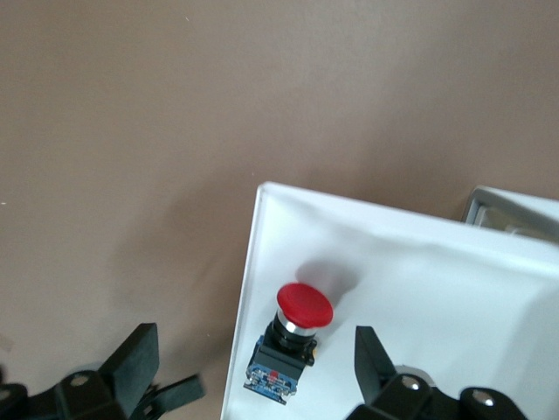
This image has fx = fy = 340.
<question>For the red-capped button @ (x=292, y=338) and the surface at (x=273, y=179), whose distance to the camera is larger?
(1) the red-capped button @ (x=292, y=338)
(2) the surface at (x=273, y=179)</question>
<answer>2</answer>
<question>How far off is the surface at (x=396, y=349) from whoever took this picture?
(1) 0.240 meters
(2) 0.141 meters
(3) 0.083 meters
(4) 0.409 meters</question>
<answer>1</answer>
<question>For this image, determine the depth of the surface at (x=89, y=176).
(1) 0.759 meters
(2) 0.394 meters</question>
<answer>2</answer>
